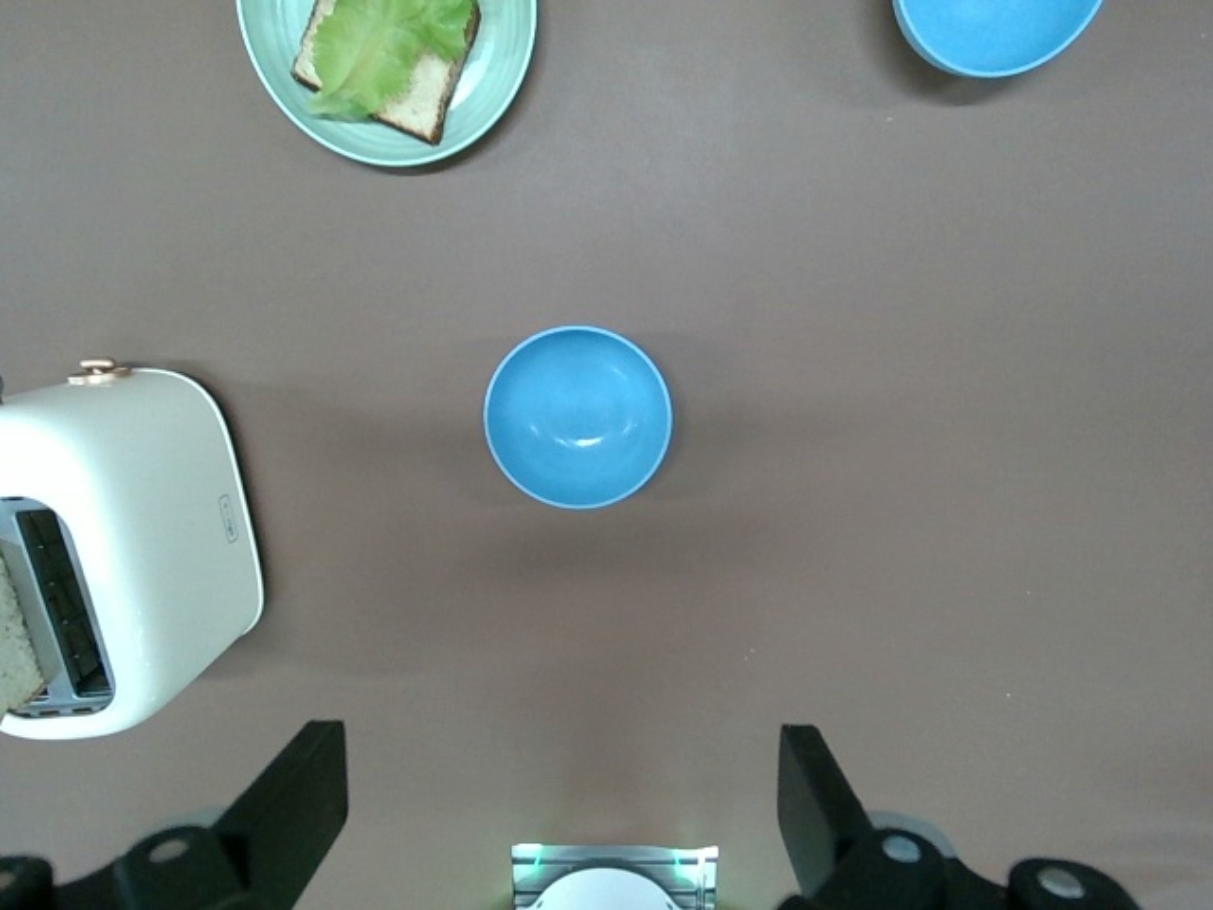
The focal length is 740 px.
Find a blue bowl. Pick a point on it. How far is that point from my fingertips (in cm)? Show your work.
Where the fingertips would meet: at (566, 741), depth ~ 16.4 cm
Blue bowl: at (579, 412), depth ~ 56.2 cm
Ahead = object depth - fingertip depth = 56.2 - 16.4 = 39.8 cm
Right of the fingertips ~ -1.5 cm
Down from the fingertips ~ -10.1 cm
Distance = sqrt(ahead**2 + right**2 + down**2) = sqrt(39.8**2 + (-1.5)**2 + (-10.1)**2) = 41.1 cm
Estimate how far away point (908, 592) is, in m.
0.606
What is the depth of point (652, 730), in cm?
65.0
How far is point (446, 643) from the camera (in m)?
0.632
